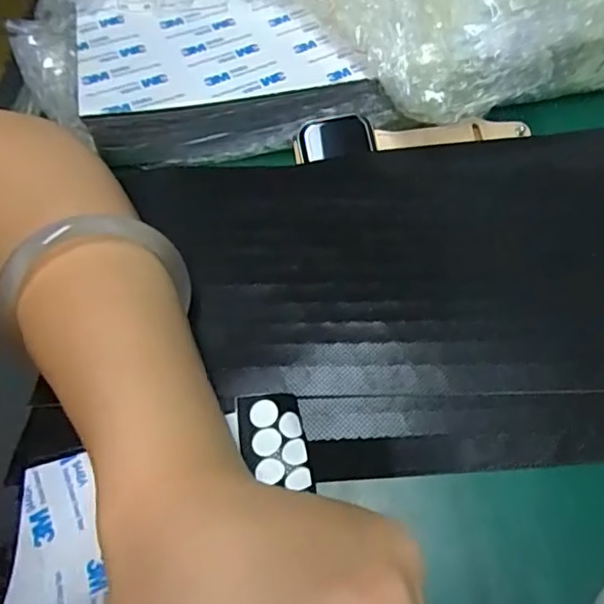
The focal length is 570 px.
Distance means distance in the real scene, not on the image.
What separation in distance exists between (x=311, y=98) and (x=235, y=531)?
8.67 inches

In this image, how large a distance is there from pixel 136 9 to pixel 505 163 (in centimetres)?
22.1

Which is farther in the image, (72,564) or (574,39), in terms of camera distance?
(574,39)

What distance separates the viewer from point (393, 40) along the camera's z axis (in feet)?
0.886

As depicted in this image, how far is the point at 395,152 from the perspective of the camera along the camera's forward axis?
0.292 metres

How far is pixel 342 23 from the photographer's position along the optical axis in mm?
284

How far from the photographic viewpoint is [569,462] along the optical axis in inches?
8.19

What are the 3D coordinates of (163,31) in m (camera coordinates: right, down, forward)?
(-0.073, -0.147, 0.315)

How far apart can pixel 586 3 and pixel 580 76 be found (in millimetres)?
45

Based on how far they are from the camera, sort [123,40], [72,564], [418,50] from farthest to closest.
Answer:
[123,40] > [418,50] > [72,564]

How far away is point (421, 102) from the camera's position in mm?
263

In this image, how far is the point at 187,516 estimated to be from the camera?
0.480ft

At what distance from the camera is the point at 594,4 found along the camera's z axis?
26.1 cm

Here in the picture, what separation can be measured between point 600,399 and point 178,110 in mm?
233

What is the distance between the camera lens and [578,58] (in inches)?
11.22

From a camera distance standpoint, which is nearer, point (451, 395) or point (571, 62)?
point (451, 395)

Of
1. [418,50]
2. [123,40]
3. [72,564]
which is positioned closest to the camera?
[72,564]

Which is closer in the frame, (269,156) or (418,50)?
(418,50)

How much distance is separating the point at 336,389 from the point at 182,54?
0.197 metres

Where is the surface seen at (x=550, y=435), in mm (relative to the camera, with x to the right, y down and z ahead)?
(97, 52, 211)

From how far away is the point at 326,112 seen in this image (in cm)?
29.7

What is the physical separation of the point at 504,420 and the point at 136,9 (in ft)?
0.953

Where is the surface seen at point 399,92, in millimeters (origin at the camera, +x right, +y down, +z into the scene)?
(49, -104, 270)
